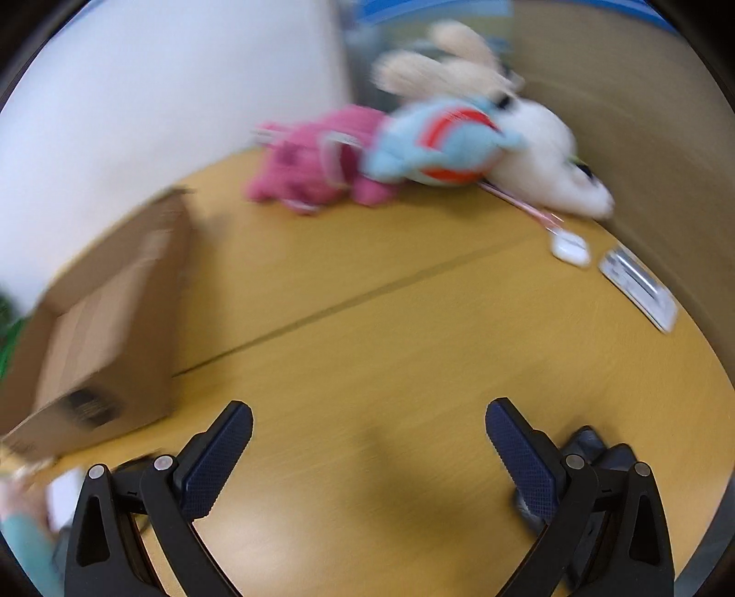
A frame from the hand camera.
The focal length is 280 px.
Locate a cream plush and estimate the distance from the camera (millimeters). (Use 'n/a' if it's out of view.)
<533, 152>, 238 millimetres
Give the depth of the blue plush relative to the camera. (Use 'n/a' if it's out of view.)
Its depth is about 232 millimetres.
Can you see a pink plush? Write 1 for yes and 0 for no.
1
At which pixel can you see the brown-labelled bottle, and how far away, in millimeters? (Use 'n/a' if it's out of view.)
n/a
